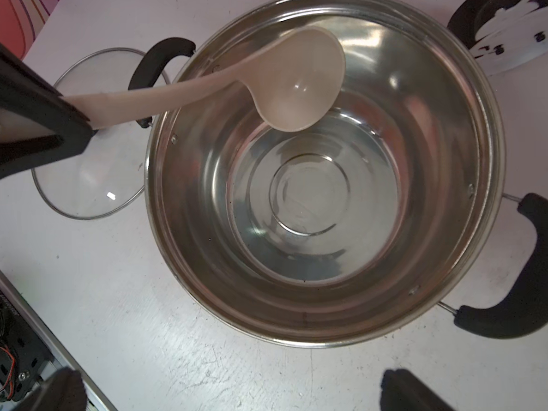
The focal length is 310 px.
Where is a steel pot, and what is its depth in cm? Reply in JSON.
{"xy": [319, 231], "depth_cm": 34.0}
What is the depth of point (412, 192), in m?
0.292
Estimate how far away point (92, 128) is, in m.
0.156
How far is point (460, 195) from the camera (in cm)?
22.4
